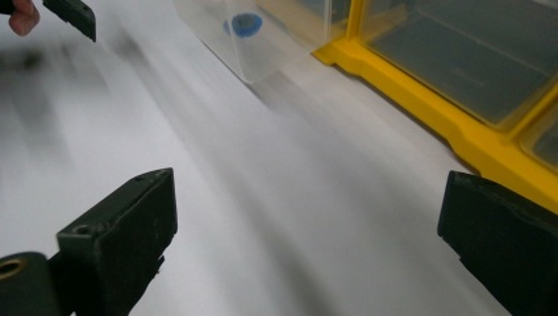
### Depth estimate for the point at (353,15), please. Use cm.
19.7 cm

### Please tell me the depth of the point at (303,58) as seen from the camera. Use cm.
24.2 cm

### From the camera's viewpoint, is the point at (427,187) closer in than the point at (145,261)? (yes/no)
No

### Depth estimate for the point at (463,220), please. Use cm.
8.2 cm

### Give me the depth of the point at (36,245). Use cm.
16.3 cm

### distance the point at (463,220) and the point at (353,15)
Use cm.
16.4 cm

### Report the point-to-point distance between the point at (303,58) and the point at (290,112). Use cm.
6.3 cm

